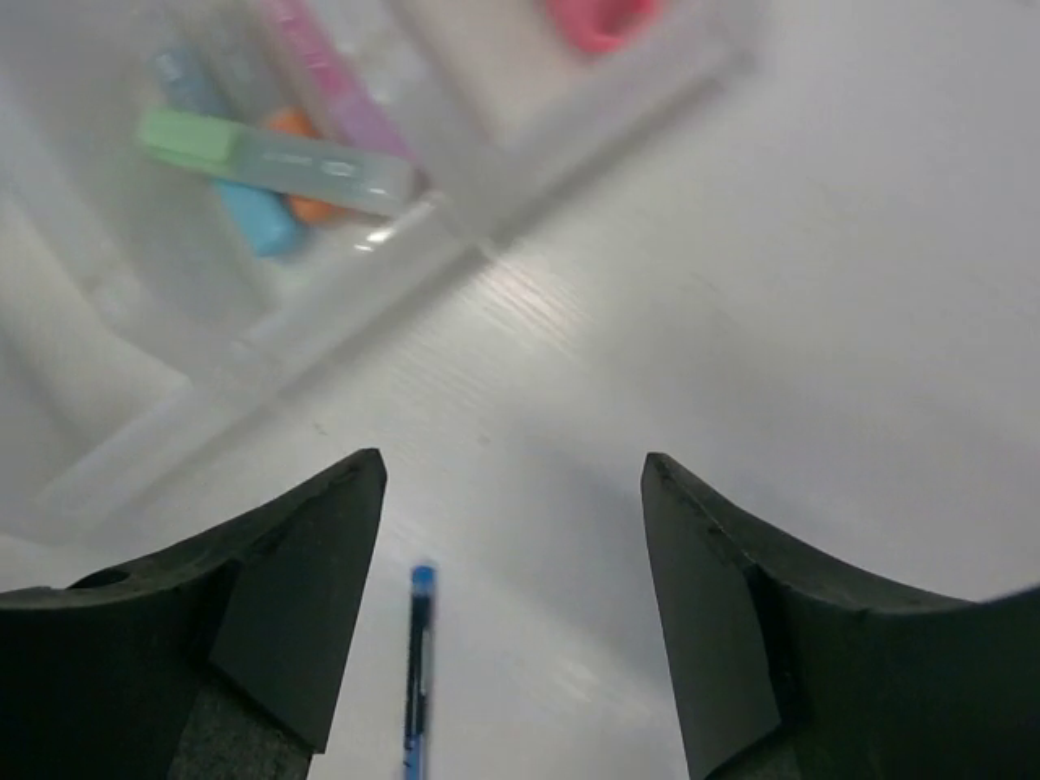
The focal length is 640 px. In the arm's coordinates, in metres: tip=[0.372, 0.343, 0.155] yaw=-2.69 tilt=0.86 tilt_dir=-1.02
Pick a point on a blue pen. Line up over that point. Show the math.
Blue pen: at (418, 667)
Going straight down, the gripper lands at: (560, 423)
Error right in the picture ≈ -0.066 m
Error up in the picture ≈ -0.114 m
Picture right, in the arm's axes = (cos(yaw), sin(yaw)) = (cos(-2.69), sin(-2.69)) = (-0.900, -0.436)
Picture up, in the arm's axes = (-sin(yaw), cos(yaw)) = (0.436, -0.900)
Move = error right × picture right + error up × picture up = -0.066 × (-0.900, -0.436) + (-0.114) × (0.436, -0.900) = (0.010, 0.131) m
Target = tip + move = (0.372, 0.343) + (0.010, 0.131) = (0.382, 0.474) m
Distance to move = √(0.010² + 0.131²) = 0.131 m
Lined up before the move (within 0.02 m)? 0.131 ≥ 0.02, so no
